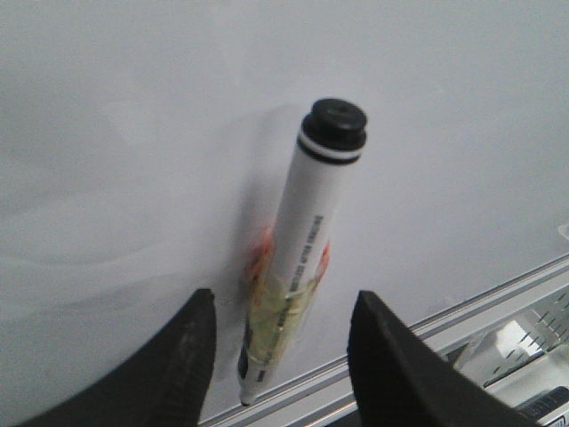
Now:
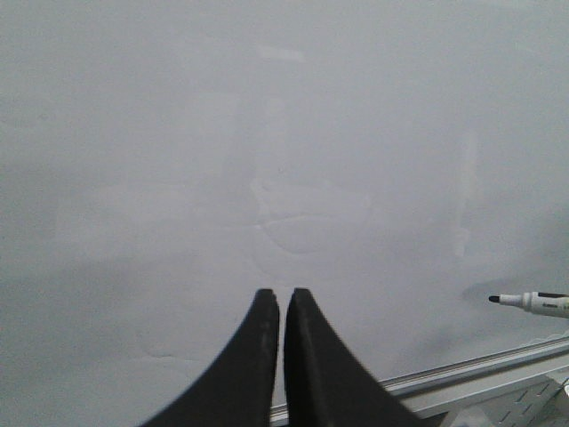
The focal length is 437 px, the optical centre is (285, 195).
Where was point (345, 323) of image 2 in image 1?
hidden
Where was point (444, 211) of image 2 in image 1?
[399, 125]
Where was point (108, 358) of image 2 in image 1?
out of view
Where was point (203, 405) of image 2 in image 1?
on the gripper
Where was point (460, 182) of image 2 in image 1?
[422, 63]
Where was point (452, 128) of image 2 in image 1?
out of view
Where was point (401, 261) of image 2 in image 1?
[339, 223]
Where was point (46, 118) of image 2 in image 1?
out of view
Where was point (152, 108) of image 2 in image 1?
out of view
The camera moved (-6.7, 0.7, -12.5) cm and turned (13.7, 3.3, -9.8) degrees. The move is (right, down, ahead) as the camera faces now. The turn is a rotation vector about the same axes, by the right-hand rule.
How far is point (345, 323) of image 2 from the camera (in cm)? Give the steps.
In image 1: hidden, so can't triangulate
Depth ≈ 28.7 cm
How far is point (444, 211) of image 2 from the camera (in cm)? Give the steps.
In image 1: (399, 125)
Lens distortion: small
With the camera's turn undone = (399, 125) rotated by (-13.7, -3.3, 9.8) degrees = (373, 248)
Disparity in x = 373 - 444 = -71 px
Pixels from centre = 373 - 285 = 88 px
Depth = (focal length · move right - pixels from centre · move ahead) / disparity = (437 · (-6.7) - 88 · (-12.5)) / (-71) = (-2927.9 - (-1100)) / (-71) = -1827.9 / (-71) = 25.7 cm
